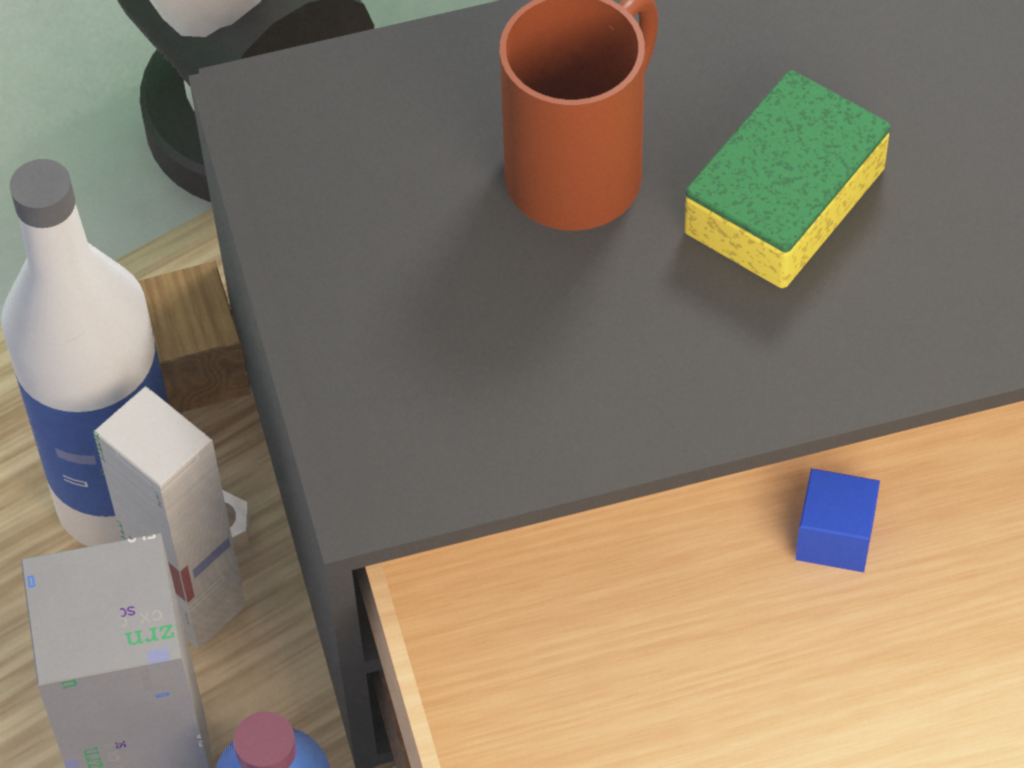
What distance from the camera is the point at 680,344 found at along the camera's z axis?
1.501 meters

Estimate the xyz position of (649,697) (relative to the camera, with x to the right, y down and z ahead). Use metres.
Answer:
(0.069, 0.158, 1.514)

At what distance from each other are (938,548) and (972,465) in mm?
54

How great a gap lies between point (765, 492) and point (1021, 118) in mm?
237

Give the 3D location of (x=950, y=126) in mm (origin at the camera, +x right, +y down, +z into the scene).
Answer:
(229, -135, 1571)

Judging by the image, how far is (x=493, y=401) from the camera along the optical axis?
1486 mm

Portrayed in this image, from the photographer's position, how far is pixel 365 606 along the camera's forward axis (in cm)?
154.7

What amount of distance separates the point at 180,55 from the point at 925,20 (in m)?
0.439

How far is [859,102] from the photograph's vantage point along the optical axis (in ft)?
5.186

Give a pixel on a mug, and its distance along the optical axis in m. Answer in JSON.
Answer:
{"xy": [581, 139], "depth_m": 1.476}

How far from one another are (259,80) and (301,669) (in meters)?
0.328

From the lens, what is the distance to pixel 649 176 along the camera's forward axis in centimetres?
155.8

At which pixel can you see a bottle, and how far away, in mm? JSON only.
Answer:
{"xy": [73, 346], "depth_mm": 1543}

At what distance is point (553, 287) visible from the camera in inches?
59.90

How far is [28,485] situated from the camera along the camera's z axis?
1.735m

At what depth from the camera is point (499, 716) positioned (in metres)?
1.510

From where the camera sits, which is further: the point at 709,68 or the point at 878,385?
the point at 709,68
